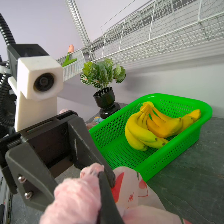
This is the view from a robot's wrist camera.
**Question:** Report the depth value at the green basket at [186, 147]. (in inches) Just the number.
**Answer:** 15.2

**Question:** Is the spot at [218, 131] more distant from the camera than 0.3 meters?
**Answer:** yes

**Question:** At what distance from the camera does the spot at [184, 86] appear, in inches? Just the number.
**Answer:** 20.4

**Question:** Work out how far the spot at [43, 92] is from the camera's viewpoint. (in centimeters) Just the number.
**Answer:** 9.3

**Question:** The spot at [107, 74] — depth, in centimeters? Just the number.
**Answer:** 52.6

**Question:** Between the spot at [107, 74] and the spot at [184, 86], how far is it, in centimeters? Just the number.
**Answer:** 29.6

